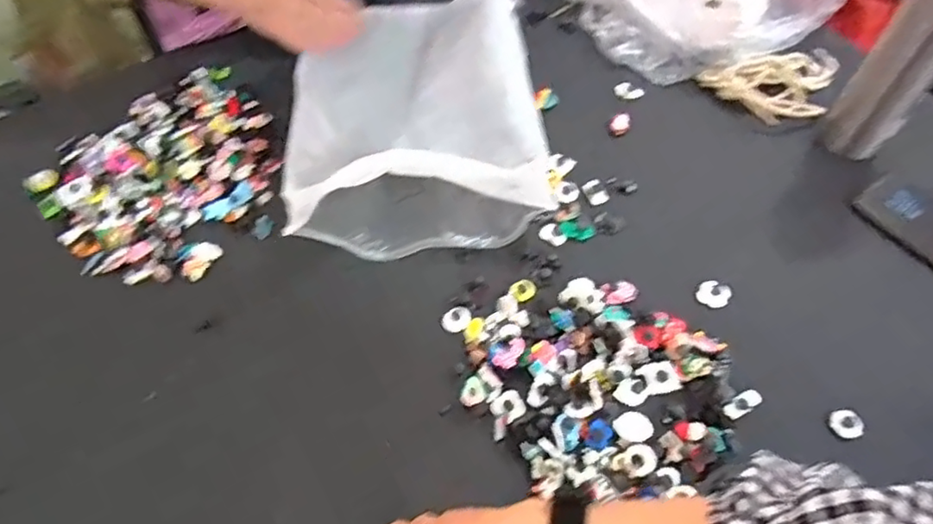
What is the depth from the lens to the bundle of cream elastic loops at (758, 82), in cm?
73.4
